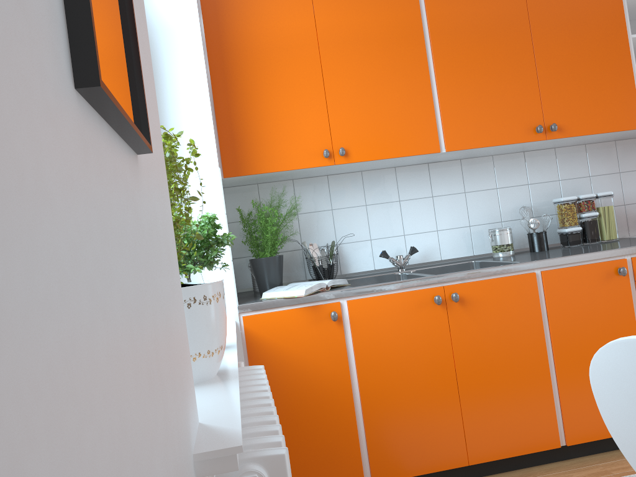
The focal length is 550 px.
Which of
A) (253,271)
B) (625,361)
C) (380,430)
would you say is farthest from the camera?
(253,271)

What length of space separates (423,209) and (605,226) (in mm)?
946

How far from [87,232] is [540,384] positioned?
7.76ft

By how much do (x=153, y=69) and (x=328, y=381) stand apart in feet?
4.66

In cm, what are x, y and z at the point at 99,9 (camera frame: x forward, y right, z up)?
(44, -16, 18)

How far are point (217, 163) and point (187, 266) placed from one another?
0.80 metres

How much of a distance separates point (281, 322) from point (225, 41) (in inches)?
51.3

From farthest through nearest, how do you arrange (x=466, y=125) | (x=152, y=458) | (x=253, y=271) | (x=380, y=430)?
(x=466, y=125), (x=253, y=271), (x=380, y=430), (x=152, y=458)

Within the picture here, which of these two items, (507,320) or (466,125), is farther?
(466,125)

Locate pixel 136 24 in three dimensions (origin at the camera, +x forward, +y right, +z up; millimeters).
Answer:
(764, -228, 288)

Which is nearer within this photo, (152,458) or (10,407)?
(10,407)

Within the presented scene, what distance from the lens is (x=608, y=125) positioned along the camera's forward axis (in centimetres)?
275

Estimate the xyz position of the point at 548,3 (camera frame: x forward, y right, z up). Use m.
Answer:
(2.73, 1.23, 1.14)

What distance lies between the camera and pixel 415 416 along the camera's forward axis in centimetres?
225

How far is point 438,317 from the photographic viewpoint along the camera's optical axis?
228 cm

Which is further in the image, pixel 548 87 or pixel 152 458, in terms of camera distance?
pixel 548 87

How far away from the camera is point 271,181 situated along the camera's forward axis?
9.33 feet

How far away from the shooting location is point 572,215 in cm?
286

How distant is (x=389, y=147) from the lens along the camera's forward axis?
2600 mm

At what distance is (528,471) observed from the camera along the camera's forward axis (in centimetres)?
230

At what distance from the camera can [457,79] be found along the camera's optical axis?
266cm

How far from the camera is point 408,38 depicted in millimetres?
2633

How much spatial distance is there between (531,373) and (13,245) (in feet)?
7.97
